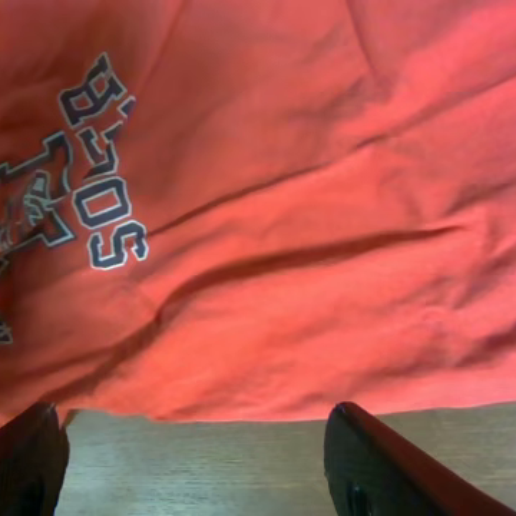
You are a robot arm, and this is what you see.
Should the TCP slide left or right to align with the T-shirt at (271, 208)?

Right, that's it.

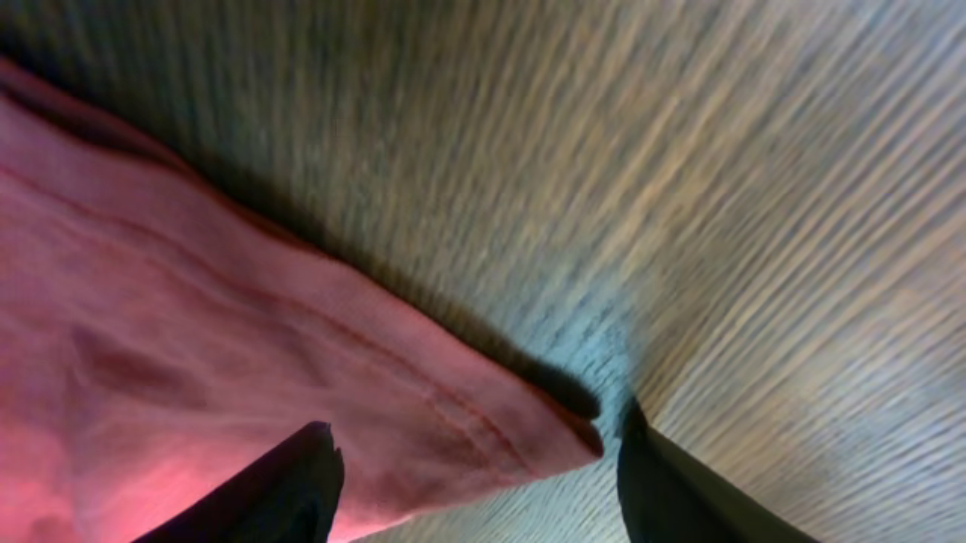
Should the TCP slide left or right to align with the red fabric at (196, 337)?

Left, that's it.

